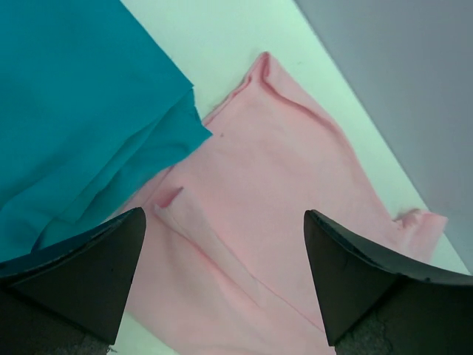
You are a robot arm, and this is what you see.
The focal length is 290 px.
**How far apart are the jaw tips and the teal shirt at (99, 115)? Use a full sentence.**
The separation between the fingertips and the teal shirt measures 0.130 m.

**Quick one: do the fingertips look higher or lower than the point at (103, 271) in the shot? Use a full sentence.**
In the shot, the fingertips appear higher than the point at (103, 271).

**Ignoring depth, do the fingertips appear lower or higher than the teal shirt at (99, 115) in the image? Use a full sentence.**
In the image, the fingertips appear lower than the teal shirt at (99, 115).

